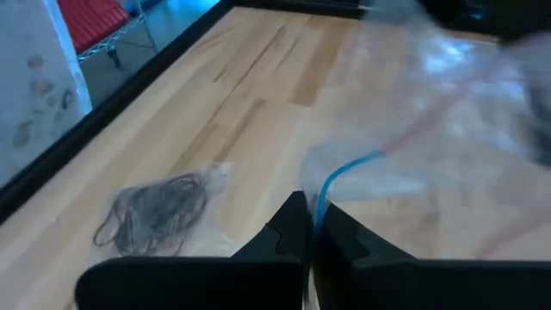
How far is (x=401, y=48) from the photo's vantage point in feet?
1.55

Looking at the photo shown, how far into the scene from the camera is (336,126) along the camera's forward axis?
0.37 m

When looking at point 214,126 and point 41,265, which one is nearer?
point 41,265

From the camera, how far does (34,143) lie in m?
1.16

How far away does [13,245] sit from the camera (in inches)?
11.63

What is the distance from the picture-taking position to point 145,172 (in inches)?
13.57

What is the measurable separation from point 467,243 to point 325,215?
0.25m

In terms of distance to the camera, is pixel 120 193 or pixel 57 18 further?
pixel 57 18

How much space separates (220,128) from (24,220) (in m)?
0.25

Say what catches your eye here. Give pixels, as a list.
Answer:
- clear bag (413,129)

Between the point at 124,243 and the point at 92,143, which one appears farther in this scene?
the point at 92,143

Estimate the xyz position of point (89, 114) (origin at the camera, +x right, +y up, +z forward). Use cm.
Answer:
(-27.2, 6.1, 39.7)

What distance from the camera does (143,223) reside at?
0.28 m

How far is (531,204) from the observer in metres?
0.28

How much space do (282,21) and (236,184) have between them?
39.5 centimetres

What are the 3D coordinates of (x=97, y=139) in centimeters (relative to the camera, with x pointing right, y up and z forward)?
(-25.3, 2.5, 38.8)

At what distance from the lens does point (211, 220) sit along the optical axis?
0.971ft

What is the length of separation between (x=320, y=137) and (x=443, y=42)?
0.31 m
